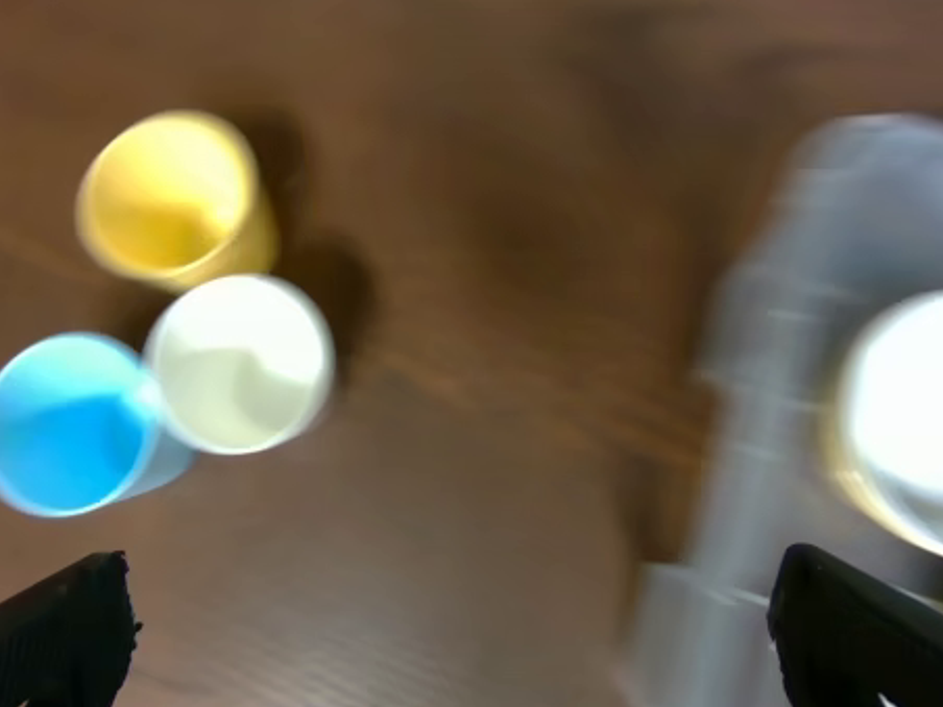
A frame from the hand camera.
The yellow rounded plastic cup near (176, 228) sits 37.9 cm from the camera.
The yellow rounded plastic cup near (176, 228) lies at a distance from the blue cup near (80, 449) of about 12.9 cm.
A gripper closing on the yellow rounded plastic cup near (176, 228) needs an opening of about 8.6 cm.
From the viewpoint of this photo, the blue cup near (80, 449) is 34.0 cm away.
